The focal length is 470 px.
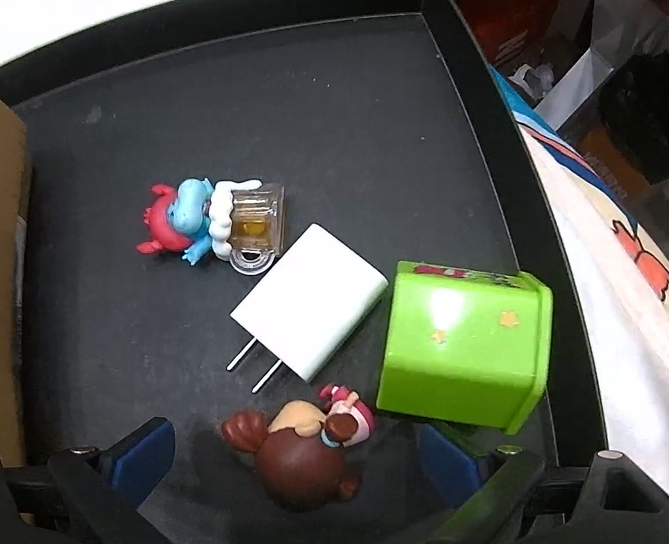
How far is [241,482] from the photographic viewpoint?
154 millimetres

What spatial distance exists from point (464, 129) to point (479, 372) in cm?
12.3

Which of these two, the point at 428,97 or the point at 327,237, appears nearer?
the point at 327,237

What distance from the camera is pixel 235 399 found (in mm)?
163

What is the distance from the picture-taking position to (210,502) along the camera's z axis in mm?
151

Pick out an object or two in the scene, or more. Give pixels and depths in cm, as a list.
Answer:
- black tray (497,109): 17.6 cm

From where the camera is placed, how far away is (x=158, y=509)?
14.9cm

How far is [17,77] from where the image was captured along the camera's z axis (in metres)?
0.196

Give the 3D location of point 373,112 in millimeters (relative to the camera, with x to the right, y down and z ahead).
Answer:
(18, -72, 203)

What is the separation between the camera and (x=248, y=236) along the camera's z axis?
167 mm

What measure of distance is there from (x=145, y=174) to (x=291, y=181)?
0.066 metres

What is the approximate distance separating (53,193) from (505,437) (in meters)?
0.224

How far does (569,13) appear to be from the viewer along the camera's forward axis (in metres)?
0.532

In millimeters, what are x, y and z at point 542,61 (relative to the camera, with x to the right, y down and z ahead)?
(304, -308, 582)

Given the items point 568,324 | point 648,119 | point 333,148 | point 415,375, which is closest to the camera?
point 415,375

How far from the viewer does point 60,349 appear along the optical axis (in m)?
0.168

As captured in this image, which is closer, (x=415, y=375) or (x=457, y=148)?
(x=415, y=375)

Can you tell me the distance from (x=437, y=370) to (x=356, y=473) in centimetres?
5.6
